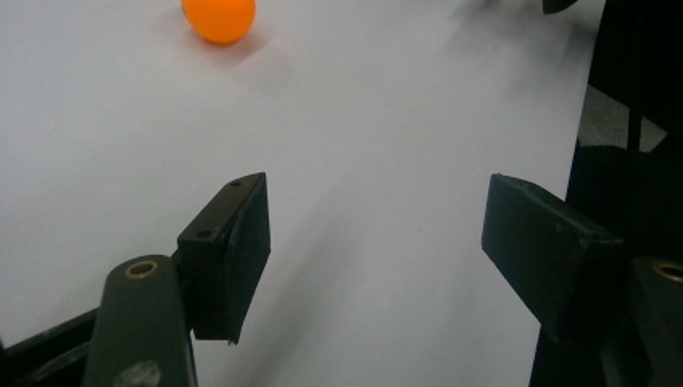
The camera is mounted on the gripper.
In this picture, how far from the camera is the point at <429, 324>?
1) 15.0 cm 2) 25.4 cm 3) 8.8 cm
Answer: 1
Depth order question: does the point at <400, 100> come after the point at <149, 136> going away from the camera?
1) No 2) Yes
Answer: 2
Okay, the point at <363, 112> versus the point at <234, 183>: which one's closer to the camera?
1) the point at <363, 112> 2) the point at <234, 183>
Answer: 2
For the log: distance between the point at <542, 358> and the point at <363, 112>?
1) 52.2 cm 2) 15.4 cm 3) 28.3 cm 4) 96.2 cm
Answer: 2
camera to the point at <361, 265> distance pls
1) 11.2 cm 2) 5.7 cm 3) 8.0 cm 4) 15.7 cm
Answer: 4
Find out if the point at <542, 358> is farther than 9 cm from the camera
1) Yes 2) No
Answer: 1
